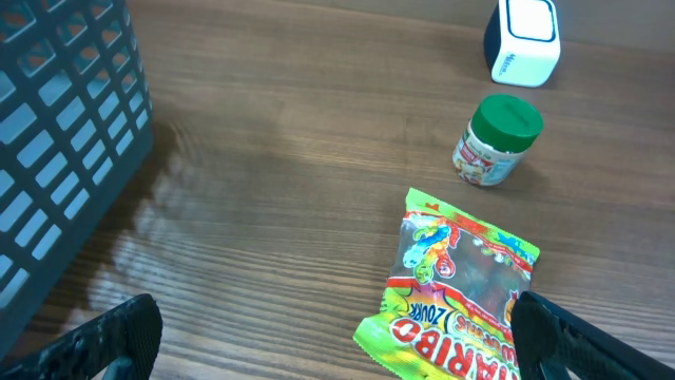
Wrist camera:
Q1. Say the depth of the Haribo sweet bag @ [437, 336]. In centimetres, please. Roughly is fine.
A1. 26 cm

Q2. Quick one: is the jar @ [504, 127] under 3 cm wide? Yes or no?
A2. no

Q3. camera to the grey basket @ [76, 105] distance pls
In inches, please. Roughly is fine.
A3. 10 in

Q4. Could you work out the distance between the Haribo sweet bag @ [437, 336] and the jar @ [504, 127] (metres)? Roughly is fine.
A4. 0.21 m

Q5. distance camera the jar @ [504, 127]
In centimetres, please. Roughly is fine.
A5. 34 cm

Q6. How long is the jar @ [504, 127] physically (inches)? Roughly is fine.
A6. 4 in

